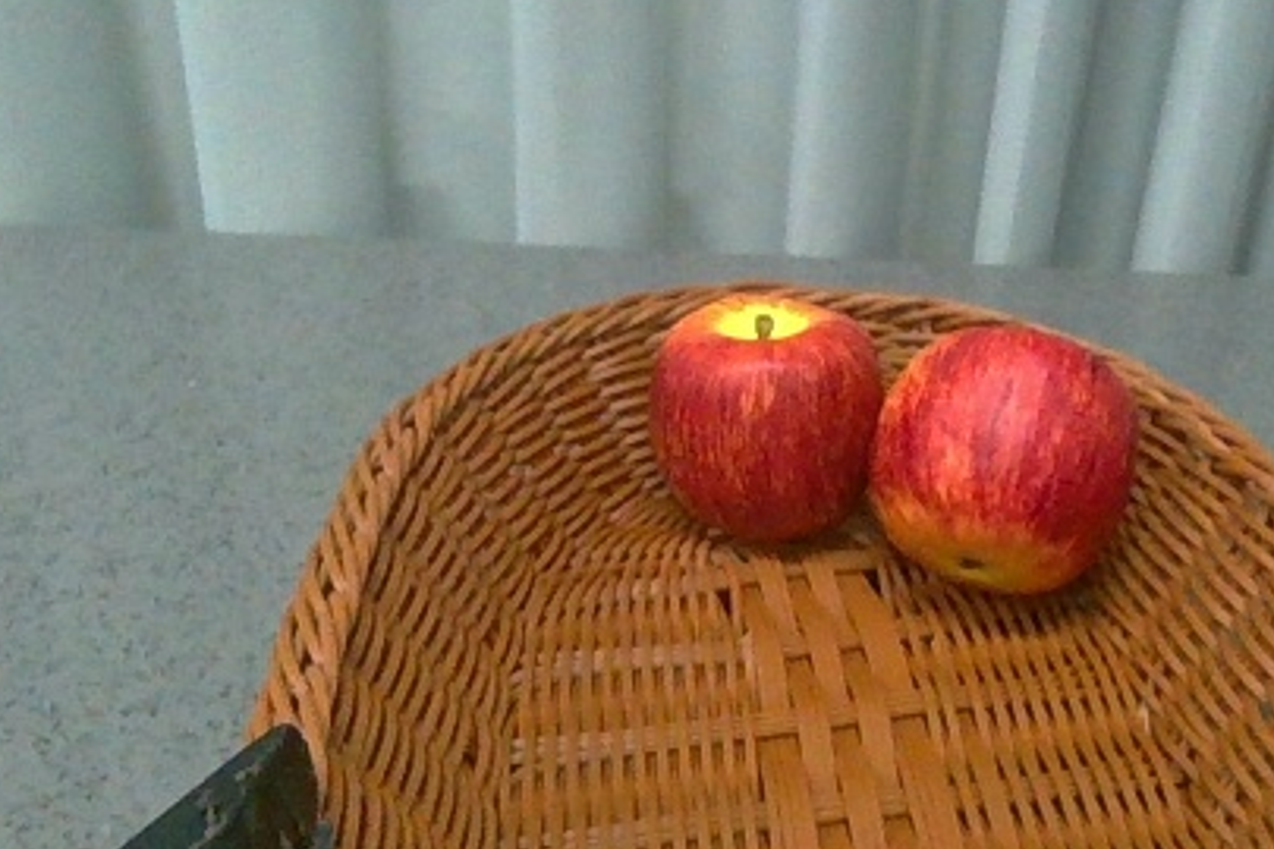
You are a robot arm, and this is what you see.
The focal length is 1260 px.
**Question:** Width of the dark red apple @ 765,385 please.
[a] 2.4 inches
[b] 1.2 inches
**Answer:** a

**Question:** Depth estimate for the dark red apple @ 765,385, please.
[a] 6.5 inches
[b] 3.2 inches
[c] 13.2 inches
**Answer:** c

